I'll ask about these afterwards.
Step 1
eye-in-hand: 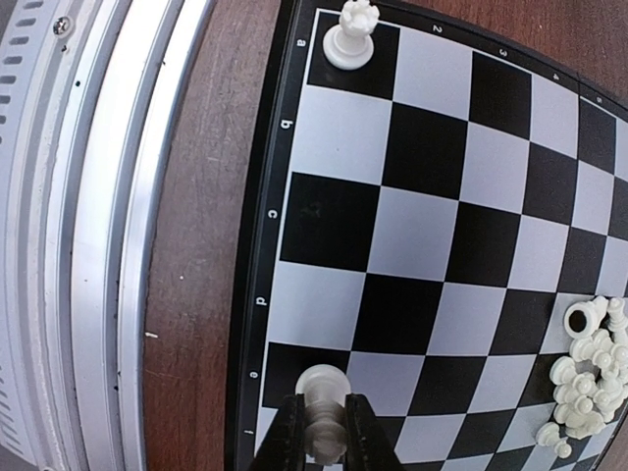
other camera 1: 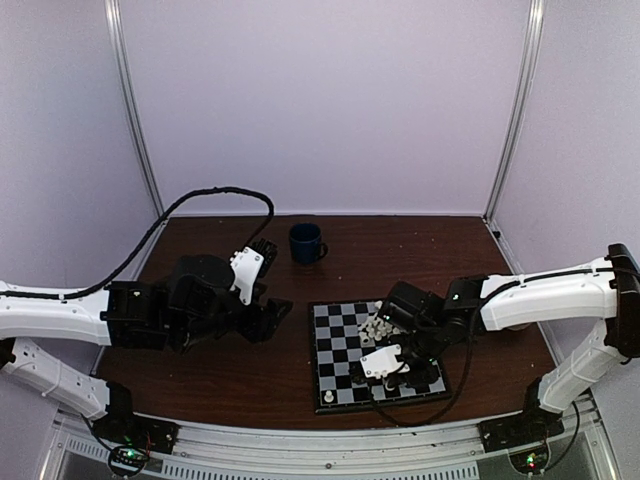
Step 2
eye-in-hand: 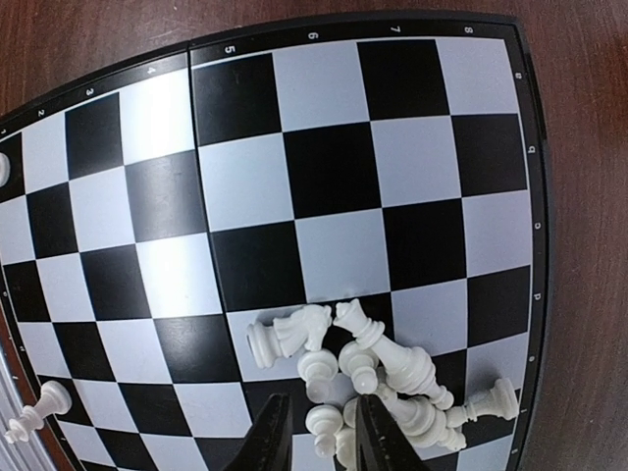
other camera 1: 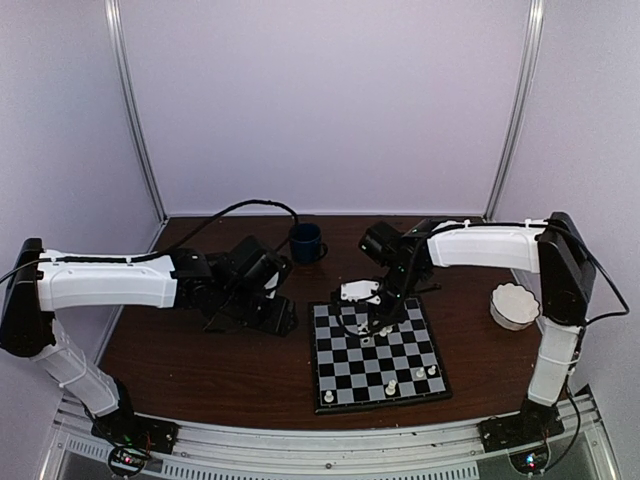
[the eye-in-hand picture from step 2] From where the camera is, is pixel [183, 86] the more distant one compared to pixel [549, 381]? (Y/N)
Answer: N.
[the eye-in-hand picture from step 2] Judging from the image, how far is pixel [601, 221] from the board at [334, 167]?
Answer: 151 millimeters.
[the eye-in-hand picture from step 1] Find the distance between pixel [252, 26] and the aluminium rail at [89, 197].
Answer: 103 millimeters.
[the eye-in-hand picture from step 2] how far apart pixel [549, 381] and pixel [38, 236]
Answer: 279 millimeters.
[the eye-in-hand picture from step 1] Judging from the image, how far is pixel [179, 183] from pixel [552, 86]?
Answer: 171 millimeters.
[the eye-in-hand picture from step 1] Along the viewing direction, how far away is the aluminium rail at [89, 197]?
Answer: 123 millimeters.
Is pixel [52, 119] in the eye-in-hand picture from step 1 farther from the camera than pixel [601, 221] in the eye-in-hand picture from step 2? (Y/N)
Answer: N.
